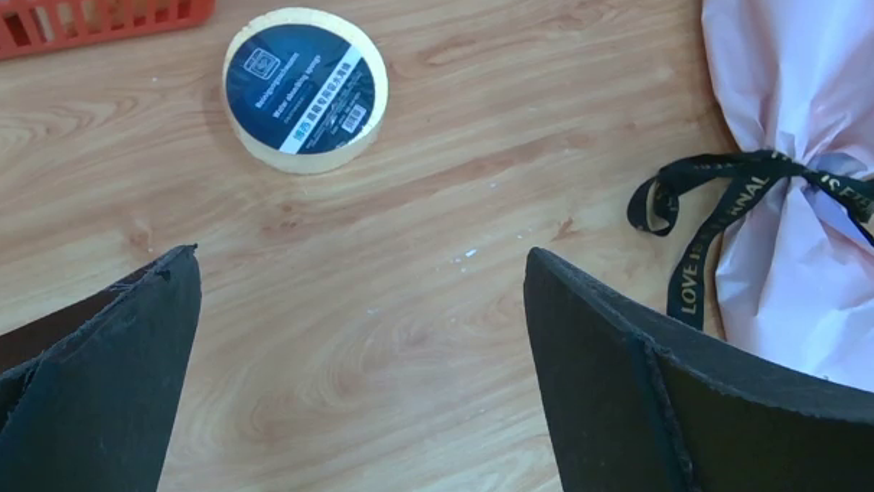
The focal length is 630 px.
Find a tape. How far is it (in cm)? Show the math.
Pixel: (306, 90)
Edges: (305, 7), (305, 173)
Span in the image = 173 - 7 = 166 px
Physical span ~ 11.3 cm
Depth = focal length * physical span / span in the image = 630 * 11.3 / 166 = 42.9 cm
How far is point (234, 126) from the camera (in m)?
0.392
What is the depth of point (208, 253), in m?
0.384
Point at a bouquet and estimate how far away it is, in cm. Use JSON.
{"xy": [817, 80], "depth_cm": 43.7}
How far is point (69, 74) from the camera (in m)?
0.410
